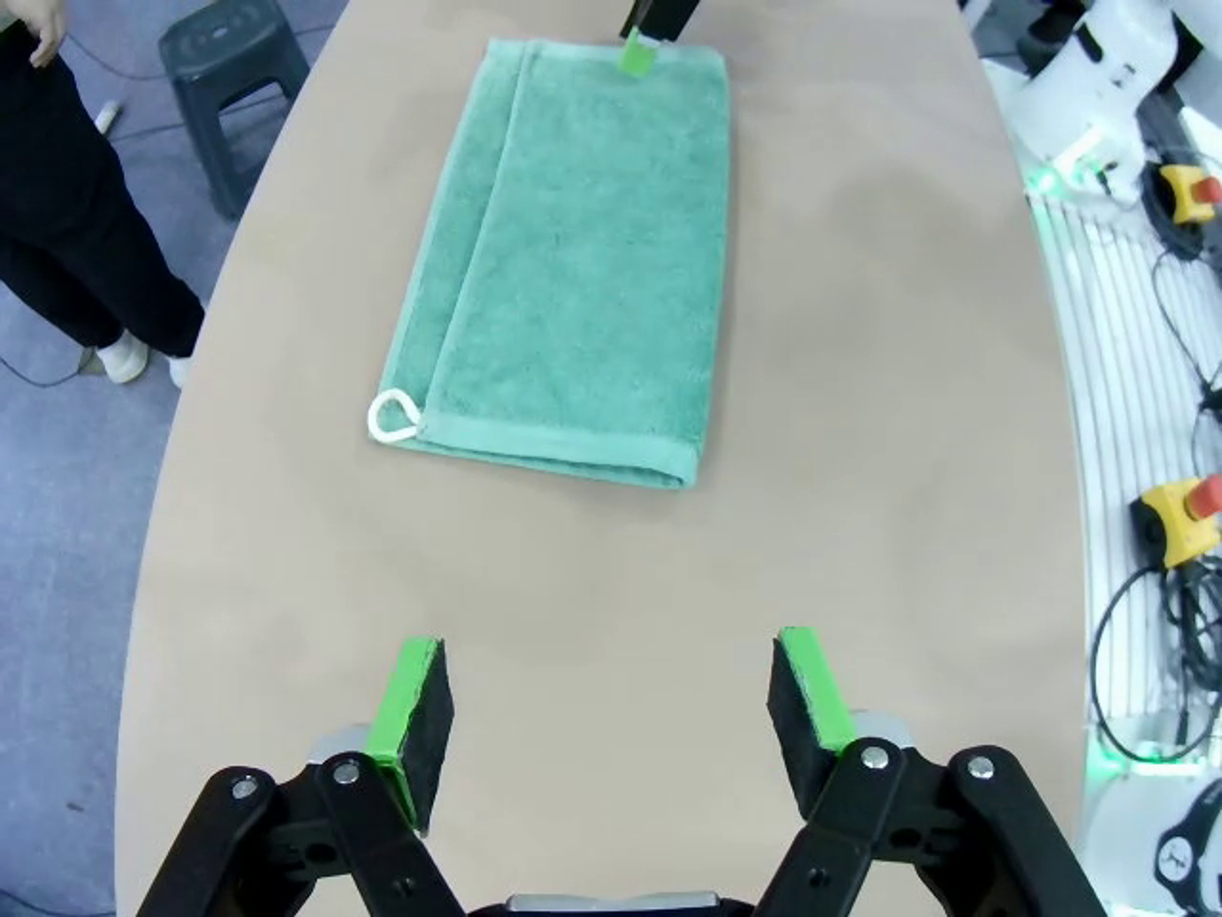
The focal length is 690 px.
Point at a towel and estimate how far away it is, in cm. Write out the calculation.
Pixel: (564, 266)
Edge pixels: (427, 230), (724, 274)
Size in the image = √((724 - 427)² + (274 - 230)²) = 300 px
Physical size ≈ 19.1 cm
Depth = focal length · physical size / size in the image = 690 · 19.1 / 300 = 43.9 cm
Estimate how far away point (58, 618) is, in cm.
111.4
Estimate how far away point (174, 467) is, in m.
0.358
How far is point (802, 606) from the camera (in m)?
0.371
